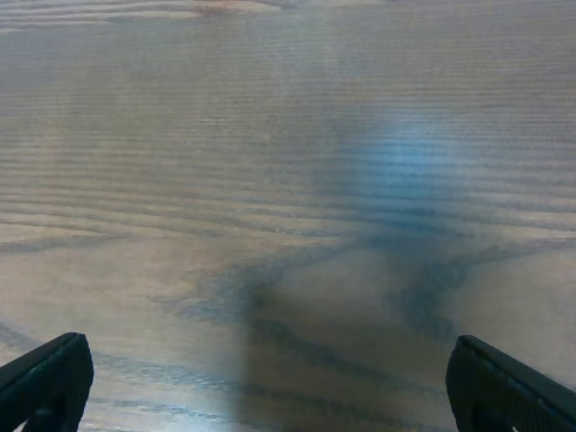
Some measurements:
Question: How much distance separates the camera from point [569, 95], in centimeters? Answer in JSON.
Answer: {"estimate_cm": 23.1}

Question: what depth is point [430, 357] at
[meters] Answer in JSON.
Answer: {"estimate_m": 0.180}

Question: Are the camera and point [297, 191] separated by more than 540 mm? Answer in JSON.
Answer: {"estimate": false}

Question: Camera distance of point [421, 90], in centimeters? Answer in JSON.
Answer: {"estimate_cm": 24.2}

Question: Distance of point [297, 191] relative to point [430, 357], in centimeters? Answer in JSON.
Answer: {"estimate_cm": 10.6}

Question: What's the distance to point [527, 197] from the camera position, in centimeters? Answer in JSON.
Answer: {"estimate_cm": 20.8}

